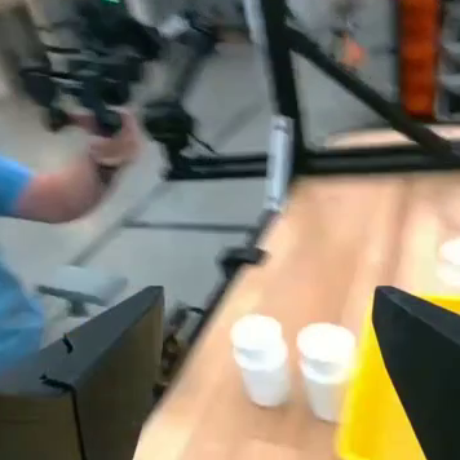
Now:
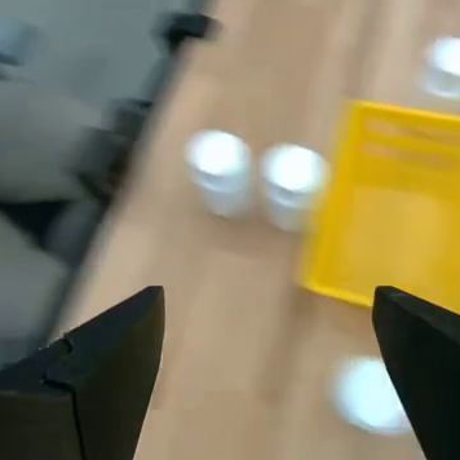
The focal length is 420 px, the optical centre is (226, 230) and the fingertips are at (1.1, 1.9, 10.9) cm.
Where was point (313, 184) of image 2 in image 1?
[344, 354]
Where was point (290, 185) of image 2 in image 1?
[322, 357]
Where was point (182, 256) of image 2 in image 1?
[222, 446]
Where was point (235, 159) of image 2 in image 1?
[271, 334]
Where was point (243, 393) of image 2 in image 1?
out of view
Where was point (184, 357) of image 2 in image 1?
out of view
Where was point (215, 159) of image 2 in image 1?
[253, 335]
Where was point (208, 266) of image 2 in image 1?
[248, 457]
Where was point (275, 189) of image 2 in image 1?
[310, 363]
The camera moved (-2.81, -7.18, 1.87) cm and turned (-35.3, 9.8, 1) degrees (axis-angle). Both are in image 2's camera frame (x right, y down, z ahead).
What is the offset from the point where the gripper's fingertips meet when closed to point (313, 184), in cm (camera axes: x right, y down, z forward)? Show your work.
In image 1: (344, 354)
Lens distortion: small
Corrected for the turn = (344, 354) rotated by (35.3, -9.8, -1) degrees = (268, 85)
Shift in y = 85 - 184 = -99 px
Pixels from centre = 85 - 230 = -145 px
Depth = (focal length * move down - pixels from centre * move ahead) / shift = (420 * (-7.18) - (-145) * 1.87) / (-99) = (-3015.6 - (-271.15)) / (-99) = -2744.45 / (-99) = 27.7 cm
Right of the camera = (x - centre x) * depth / focal length = (313 - 226) * 27.7 / 420 = 5.7 cm
Down from the camera = (y - centre y) * depth / focal length = (184 - 230) * 27.7 / 420 = -3.0 cm
From the fingertips = (right, down, depth) - fingertips = (5.7, -3.0, 27.7) - (1.1, 1.9, 10.9) = (4.6, -4.9, 16.8) cm
Between the fingers? no
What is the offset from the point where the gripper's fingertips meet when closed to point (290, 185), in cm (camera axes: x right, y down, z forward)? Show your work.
In image 1: (322, 357)
Lens distortion: small
Corrected for the turn = (322, 357) rotated by (35.3, -9.8, -1) degrees = (247, 88)
Shift in y = 88 - 185 = -97 px
Pixels from centre = 88 - 230 = -142 px
Depth = (focal length * move down - pixels from centre * move ahead) / shift = (420 * (-7.18) - (-142) * 1.87) / (-97) = (-3015.6 - (-265.54)) / (-97) = -2750.06 / (-97) = 28.4 cm
Right of the camera = (x - centre x) * depth / focal length = (290 - 226) * 28.4 / 420 = 4.3 cm
Down from the camera = (y - centre y) * depth / focal length = (185 - 230) * 28.4 / 420 = -3.0 cm
From the fingertips = (right, down, depth) - fingertips = (4.3, -3.0, 28.4) - (1.1, 1.9, 10.9) = (3.2, -4.9, 17.5) cm
Between the fingers? no
